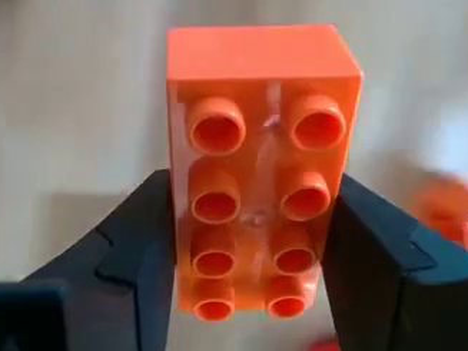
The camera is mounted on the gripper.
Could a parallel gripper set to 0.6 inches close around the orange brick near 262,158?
no
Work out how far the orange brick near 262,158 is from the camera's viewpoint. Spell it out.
three inches
